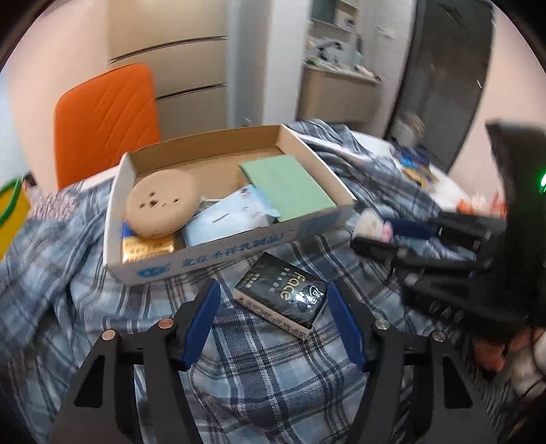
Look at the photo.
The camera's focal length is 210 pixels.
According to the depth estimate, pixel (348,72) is 1096 mm from the camera.
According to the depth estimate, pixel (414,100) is 2099 mm from the camera.
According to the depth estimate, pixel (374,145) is 409 mm from the camera.
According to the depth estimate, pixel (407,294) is 90 mm from the camera.
